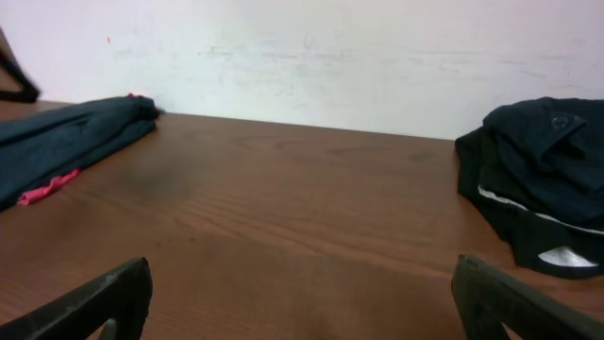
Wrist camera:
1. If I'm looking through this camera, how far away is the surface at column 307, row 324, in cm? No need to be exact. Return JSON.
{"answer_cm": 26}
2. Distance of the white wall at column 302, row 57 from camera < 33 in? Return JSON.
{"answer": true}
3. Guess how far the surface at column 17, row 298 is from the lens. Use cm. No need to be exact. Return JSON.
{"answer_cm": 29}
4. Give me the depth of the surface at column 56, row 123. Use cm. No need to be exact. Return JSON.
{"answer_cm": 56}
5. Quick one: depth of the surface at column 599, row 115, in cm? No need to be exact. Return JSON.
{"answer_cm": 39}
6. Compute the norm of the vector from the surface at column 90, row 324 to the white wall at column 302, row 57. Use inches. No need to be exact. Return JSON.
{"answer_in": 23}
